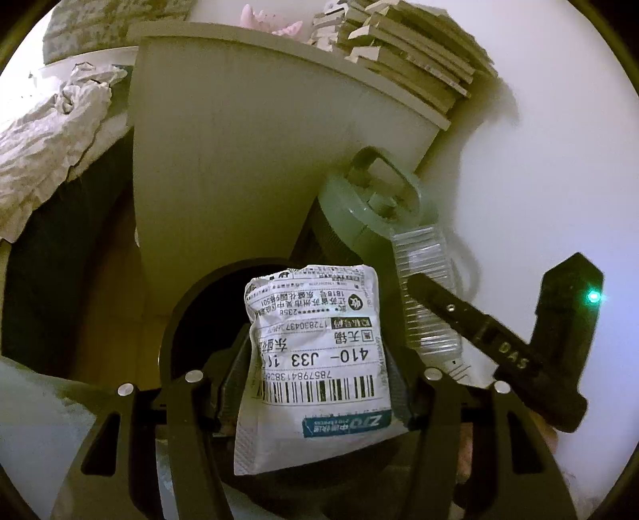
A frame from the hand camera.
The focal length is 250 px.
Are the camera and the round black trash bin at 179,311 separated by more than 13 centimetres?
Yes.
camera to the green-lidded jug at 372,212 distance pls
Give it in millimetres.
325
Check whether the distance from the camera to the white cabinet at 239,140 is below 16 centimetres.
No.
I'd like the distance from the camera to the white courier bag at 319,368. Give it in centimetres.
9.0
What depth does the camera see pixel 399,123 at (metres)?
0.394
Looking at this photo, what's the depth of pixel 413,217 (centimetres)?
30.3
